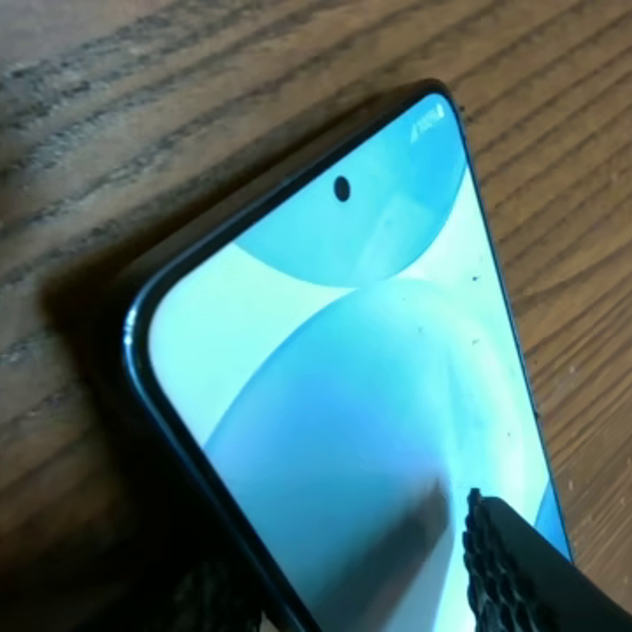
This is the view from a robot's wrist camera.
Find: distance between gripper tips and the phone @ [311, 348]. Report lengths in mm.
33 mm
